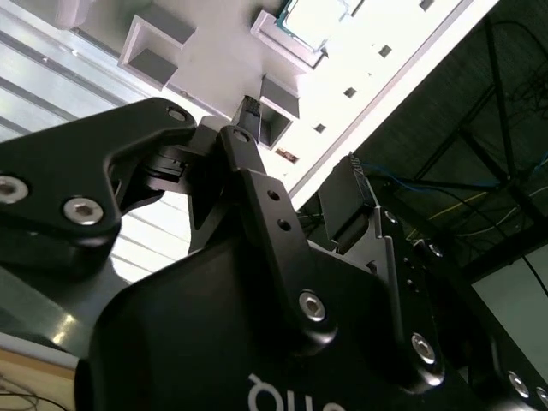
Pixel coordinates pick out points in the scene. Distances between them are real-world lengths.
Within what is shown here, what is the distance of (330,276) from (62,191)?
0.210ft

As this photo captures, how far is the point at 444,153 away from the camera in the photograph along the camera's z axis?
1.231 meters

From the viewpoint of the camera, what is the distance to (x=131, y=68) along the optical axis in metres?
0.231

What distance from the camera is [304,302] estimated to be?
0.069 meters

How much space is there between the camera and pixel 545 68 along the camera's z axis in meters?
1.057

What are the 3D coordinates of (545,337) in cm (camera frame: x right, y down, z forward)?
(85.8, 42.0, 105.5)

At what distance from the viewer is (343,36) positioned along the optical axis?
0.247 m

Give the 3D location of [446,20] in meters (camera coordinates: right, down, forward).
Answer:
(0.128, -0.135, 0.246)

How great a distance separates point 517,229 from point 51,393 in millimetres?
1823

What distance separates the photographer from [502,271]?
3.871ft

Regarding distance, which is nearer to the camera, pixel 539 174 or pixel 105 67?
pixel 105 67

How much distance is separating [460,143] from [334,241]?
50.01 inches

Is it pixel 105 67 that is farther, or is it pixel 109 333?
pixel 105 67

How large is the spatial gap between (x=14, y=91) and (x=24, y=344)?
2.949 feet

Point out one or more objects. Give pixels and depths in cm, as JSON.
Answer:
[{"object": "cpu", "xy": [312, 20], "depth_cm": 23.0}]

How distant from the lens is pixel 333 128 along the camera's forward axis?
0.994ft

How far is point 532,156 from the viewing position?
1.249 metres

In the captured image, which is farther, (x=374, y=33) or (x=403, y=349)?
(x=374, y=33)
